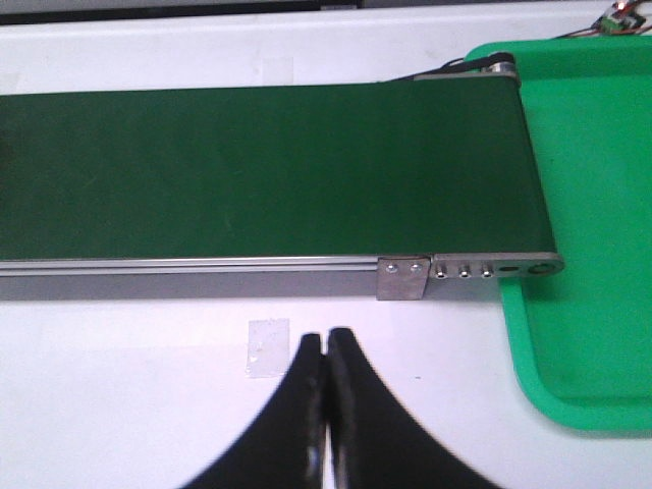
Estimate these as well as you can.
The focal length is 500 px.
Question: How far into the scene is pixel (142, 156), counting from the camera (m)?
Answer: 0.361 metres

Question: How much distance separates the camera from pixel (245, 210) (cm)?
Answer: 33.5 centimetres

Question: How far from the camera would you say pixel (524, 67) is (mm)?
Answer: 450 millimetres

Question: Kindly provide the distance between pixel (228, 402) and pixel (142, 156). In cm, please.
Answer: 18.4 centimetres

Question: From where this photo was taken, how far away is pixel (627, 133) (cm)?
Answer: 42.7 centimetres

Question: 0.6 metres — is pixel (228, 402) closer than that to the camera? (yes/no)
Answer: yes

